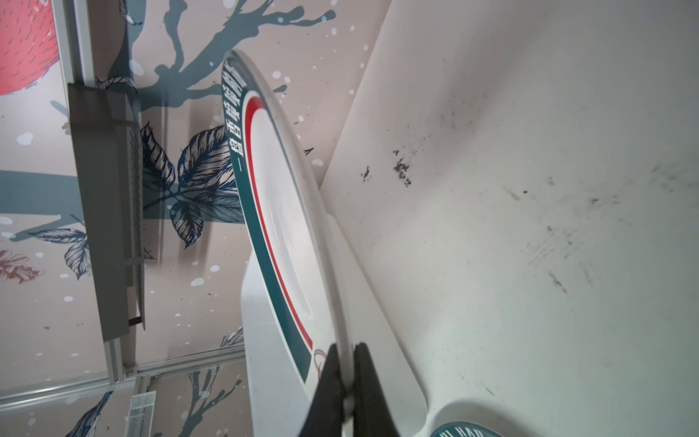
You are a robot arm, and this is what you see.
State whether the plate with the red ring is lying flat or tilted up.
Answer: Tilted up
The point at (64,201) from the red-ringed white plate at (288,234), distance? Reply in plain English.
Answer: A straight line from the point at (64,201) to the red-ringed white plate at (288,234) would be 54.5 cm long.
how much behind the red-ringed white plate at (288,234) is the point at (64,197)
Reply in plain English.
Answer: The camera's distance to the point at (64,197) is greater than its distance to the red-ringed white plate at (288,234) by 26.3 cm.
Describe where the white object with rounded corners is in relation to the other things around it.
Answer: The white rounded-corner object is on the scuffed white surface, next to the plate with the teal rim.
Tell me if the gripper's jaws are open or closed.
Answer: Closed, pinching an edge
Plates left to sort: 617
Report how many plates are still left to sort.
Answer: 617 plates
